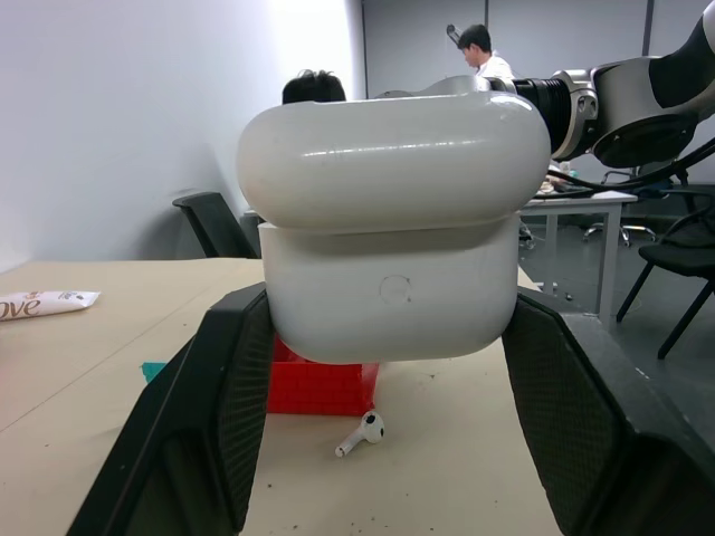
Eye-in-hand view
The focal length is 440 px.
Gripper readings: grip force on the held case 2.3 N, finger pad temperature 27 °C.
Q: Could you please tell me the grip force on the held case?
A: The grip force on the held case is 2.3 N.
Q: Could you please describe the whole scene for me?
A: Two dark gripper fingers hold a glossy, rounded case above a pale tabletop, where a single earbud lies near a bin. A tube lies on the left of the table. Behind it are chairs, another table, part of a robot arm and a couple of people in an indoor workspace.
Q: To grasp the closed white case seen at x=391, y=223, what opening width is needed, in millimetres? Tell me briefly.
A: Best guess: 50 mm.
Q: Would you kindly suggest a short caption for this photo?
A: Gripper holding an earbud case
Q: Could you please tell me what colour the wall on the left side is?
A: The wall on the left side is white.
